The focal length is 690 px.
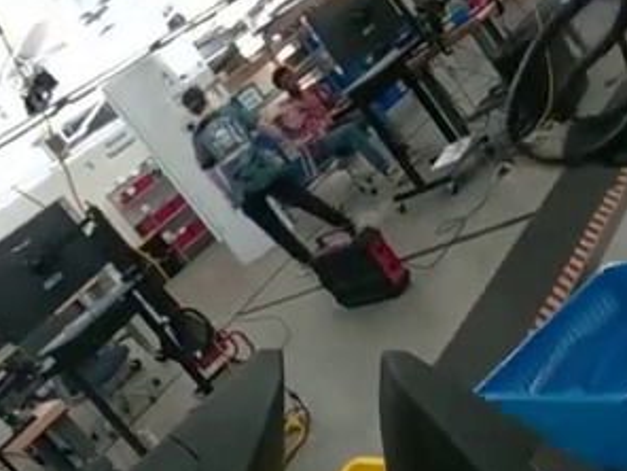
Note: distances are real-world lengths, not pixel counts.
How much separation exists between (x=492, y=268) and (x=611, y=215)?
552 millimetres

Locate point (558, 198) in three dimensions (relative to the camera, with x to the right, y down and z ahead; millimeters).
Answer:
(1139, -171, 3294)

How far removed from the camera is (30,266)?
3094mm

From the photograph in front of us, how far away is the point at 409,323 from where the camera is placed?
3.214 metres

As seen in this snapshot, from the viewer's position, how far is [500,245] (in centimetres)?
329.4

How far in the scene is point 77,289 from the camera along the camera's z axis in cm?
320.7

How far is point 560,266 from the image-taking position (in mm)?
2749

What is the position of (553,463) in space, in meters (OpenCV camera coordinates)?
(0.024, 0.023, 0.069)

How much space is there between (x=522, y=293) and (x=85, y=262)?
6.498 ft

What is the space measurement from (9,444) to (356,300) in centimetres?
192.6

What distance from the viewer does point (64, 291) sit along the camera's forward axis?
10.375 ft

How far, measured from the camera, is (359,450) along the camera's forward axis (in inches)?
102.26

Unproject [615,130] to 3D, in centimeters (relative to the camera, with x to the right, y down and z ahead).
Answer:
(16.2, -5.6, 38.1)

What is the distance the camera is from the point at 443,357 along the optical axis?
273.8 centimetres

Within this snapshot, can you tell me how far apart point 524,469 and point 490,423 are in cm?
1.1

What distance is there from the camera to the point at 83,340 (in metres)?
3.238
